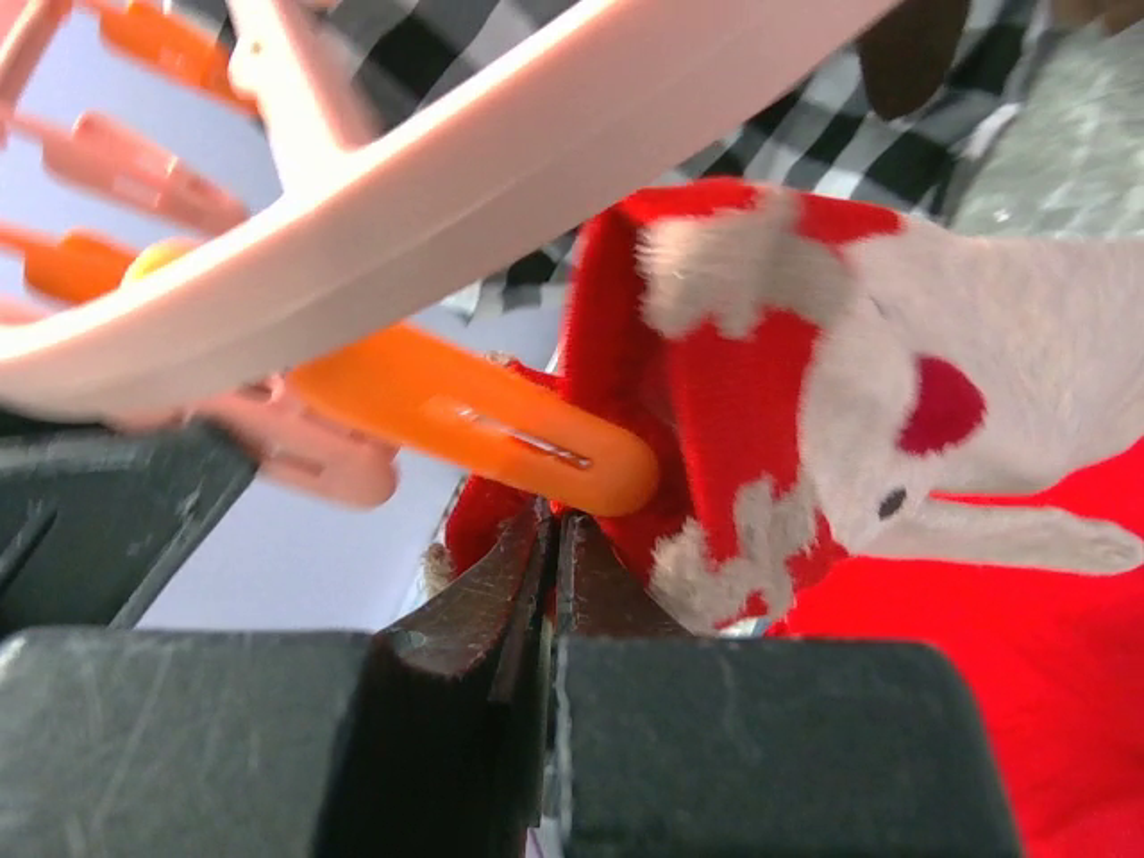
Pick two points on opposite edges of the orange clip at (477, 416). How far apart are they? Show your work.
Physical size ≈ 1.7 cm
Endpoints: (458, 463), (499, 366)
Apparent size = √((499 − 458)² + (463 − 366)²) = 105 px
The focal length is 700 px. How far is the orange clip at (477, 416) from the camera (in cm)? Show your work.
Distance from the camera = focal length × physical size ÷ apparent size = 700 × 1.7 ÷ 105 = 11.3 cm
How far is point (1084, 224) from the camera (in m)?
0.394
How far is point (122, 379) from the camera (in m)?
0.093
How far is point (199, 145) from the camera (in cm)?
50.7
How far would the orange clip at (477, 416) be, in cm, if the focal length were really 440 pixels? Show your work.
Distance from the camera = focal length × physical size ÷ apparent size = 440 × 1.7 ÷ 105 = 7.1 cm
